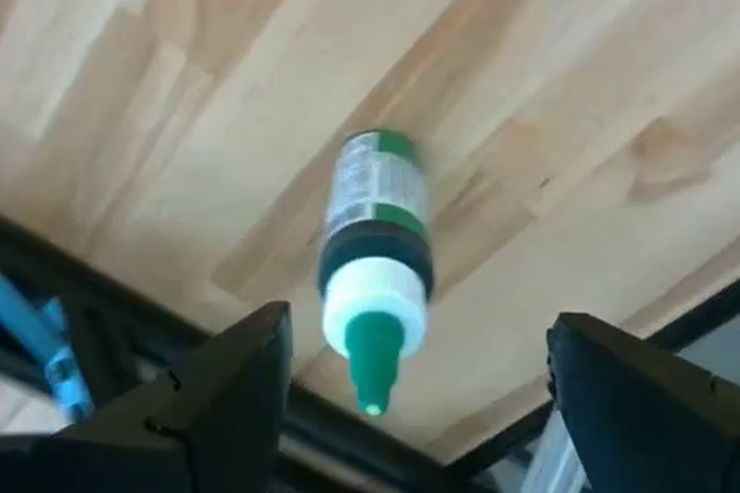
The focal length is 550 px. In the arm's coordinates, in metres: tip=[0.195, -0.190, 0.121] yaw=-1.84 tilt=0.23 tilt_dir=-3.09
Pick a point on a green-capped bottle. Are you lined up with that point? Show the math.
Green-capped bottle: at (374, 263)
Where the gripper would land: (378, 112)
Error right in the picture: about -0.007 m
Error up in the picture: about -0.015 m
Picture right, in the arm's axes = (cos(yaw), sin(yaw)) = (cos(-1.84), sin(-1.84)) = (-0.266, -0.964)
Picture up, in the arm's axes = (-sin(yaw), cos(yaw)) = (0.964, -0.266)
Move = error right * picture right + error up * picture up = -0.007 * (-0.266, -0.964) + (-0.015) * (0.964, -0.266) = (-0.013, 0.011) m
Goal = tip + move = (0.195, -0.190) + (-0.013, 0.011) = (0.182, -0.179) m
Distance to move = sqrt((-0.013)^2 + 0.011^2) = 0.017 m
Lined up (within 0.02 m)? 0.017 < 0.02, so yes
